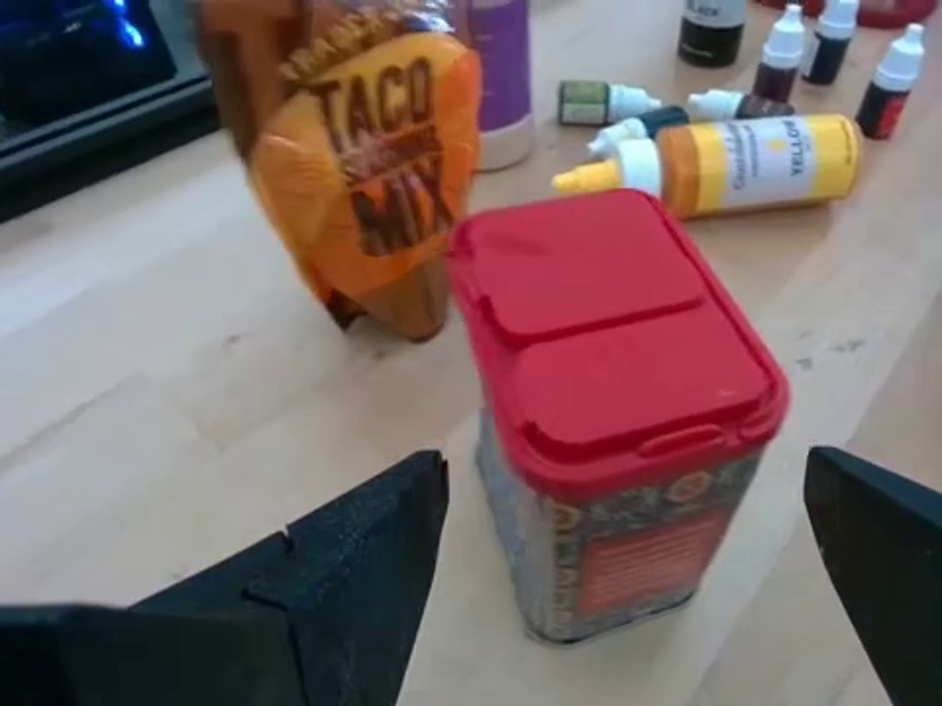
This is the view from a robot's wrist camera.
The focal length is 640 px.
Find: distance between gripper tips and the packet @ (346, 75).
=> 11.5 cm
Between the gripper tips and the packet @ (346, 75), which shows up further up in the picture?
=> the packet @ (346, 75)
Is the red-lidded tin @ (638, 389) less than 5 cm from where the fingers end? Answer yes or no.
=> yes
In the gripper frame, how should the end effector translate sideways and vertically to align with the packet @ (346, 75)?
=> left: 6.2 cm and up: 6.8 cm
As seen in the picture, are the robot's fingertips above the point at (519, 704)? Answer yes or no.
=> yes
